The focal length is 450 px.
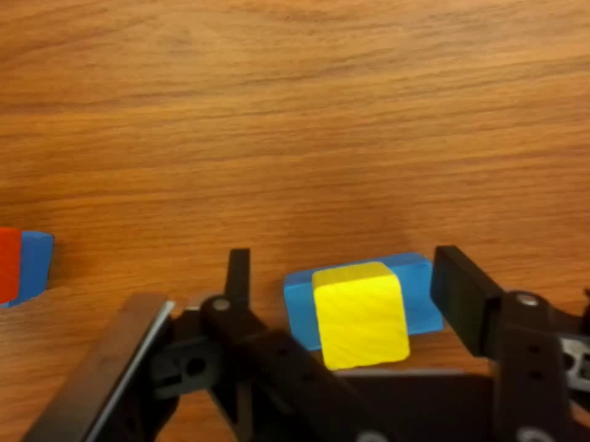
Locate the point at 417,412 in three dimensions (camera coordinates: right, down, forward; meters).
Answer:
(0.023, 0.037, 0.088)

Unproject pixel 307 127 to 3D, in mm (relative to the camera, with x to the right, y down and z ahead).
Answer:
(6, -43, 207)

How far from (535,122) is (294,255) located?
12.2 centimetres

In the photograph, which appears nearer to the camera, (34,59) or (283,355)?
(283,355)

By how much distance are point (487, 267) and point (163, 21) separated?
0.611 feet

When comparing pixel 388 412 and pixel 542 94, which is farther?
pixel 542 94

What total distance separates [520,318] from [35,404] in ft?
0.75

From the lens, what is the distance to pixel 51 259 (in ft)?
0.71

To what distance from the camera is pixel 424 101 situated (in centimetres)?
20.5

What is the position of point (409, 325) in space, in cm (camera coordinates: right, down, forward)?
(4.5, 4.1, 18.2)

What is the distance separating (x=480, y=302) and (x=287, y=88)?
125 mm

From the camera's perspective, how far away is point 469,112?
8.06 inches

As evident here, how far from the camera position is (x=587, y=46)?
201 mm

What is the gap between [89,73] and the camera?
0.681 feet

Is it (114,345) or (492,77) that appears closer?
(114,345)

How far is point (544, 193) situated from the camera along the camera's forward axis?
20.7 centimetres

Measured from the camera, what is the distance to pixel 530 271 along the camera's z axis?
0.21 m

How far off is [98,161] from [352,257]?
12.9cm

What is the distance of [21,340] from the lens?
0.22 m

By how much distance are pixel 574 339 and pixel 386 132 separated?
11.6cm

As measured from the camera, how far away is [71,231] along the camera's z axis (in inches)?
8.46
